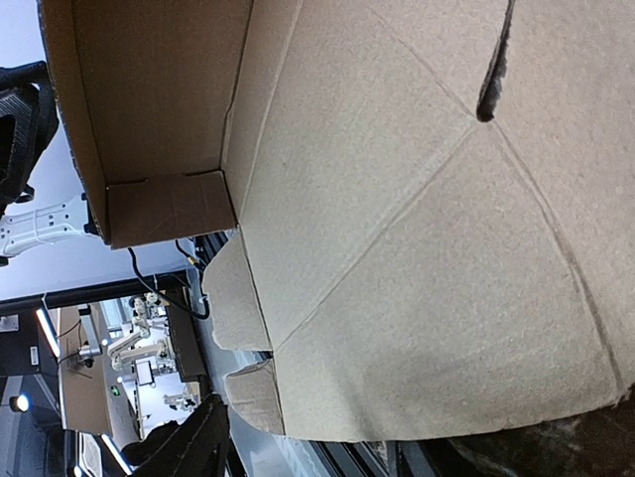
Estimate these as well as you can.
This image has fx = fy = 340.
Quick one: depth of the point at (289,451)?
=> About 21.4 cm.
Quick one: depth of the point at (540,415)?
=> 4.9 cm or so.
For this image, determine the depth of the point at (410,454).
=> I'd estimate 7.4 cm.
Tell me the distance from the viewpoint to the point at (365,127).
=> 8.9 cm.
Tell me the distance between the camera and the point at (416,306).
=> About 8.1 cm from the camera.
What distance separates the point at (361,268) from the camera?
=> Depth: 10.1 cm.
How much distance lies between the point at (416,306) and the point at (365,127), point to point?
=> My estimate is 4.9 cm.
